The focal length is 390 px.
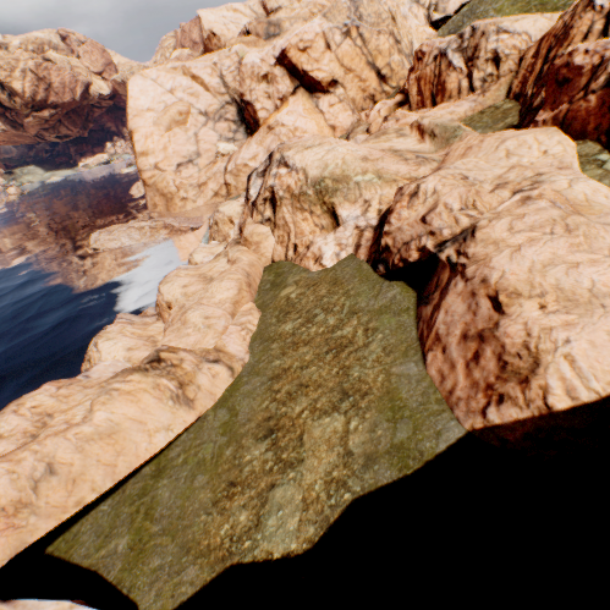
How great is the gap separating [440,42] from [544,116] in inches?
1143

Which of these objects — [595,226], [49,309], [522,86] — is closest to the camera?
[595,226]

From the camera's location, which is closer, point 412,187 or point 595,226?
point 595,226

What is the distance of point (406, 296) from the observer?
57.0ft

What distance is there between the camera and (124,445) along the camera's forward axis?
585 inches

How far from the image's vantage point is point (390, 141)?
3293 centimetres

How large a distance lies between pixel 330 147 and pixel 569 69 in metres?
15.0

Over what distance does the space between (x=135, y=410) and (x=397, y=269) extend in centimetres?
1230

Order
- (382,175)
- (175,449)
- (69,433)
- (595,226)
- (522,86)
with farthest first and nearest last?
(522,86) → (382,175) → (175,449) → (69,433) → (595,226)

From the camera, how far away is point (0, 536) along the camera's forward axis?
12.1m

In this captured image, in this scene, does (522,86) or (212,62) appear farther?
(212,62)

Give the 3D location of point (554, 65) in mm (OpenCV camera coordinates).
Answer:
(15670, -15050, 22566)

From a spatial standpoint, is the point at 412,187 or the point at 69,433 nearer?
the point at 69,433

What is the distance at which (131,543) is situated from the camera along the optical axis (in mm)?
13631

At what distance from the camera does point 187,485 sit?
1455cm

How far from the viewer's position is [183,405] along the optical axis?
1677cm

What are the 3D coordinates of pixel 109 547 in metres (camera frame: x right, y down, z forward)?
(-6.37, 7.87, 13.95)

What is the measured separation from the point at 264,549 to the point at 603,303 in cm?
1142

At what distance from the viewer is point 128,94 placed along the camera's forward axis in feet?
197

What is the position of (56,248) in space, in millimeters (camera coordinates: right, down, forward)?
(-32450, -7575, 52795)

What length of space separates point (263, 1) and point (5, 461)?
86.5 metres

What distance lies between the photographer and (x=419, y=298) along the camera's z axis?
1661cm

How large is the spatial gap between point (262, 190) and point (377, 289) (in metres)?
13.8
